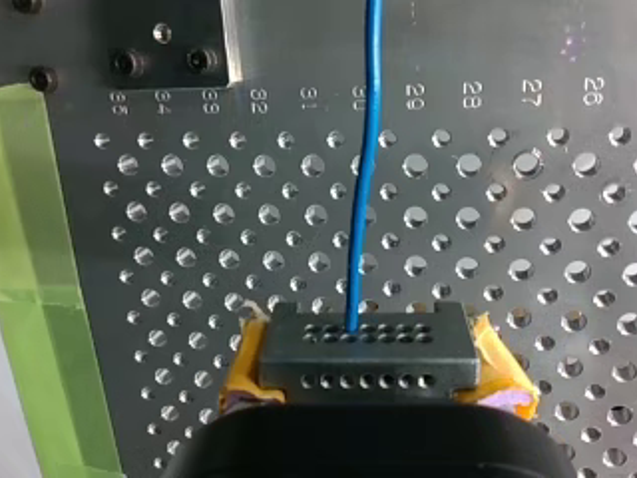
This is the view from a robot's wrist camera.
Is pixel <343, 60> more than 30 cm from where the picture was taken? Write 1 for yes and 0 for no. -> 0
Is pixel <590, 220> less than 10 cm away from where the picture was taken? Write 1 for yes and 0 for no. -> 0
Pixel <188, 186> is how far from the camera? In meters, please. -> approximately 0.253 m
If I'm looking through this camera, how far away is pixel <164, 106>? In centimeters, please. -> approximately 24.5 cm
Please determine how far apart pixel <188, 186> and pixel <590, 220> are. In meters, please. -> approximately 0.158 m
